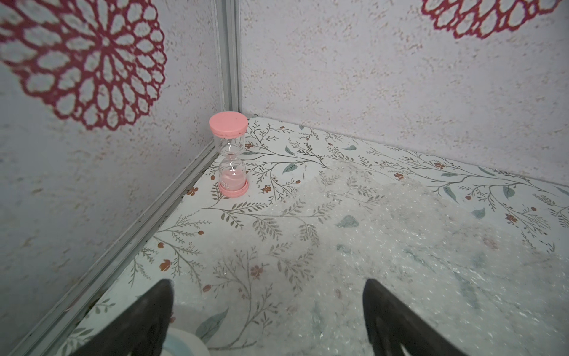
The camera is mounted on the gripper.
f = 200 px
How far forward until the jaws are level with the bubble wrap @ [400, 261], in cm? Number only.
9.1
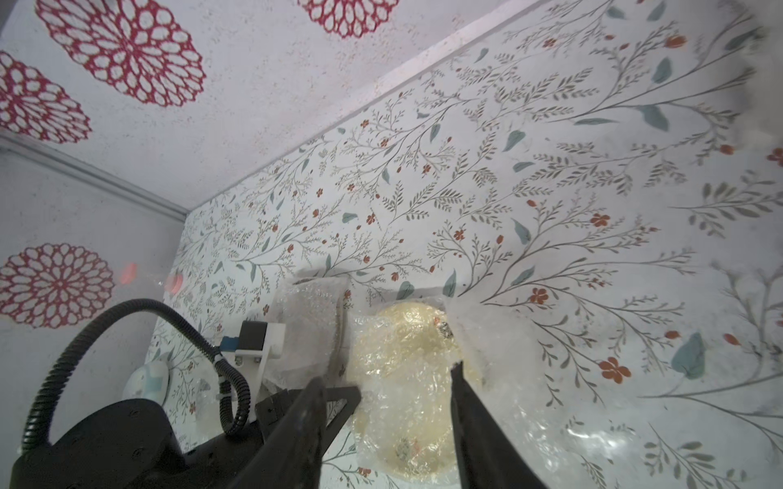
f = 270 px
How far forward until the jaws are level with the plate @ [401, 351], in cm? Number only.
15.7
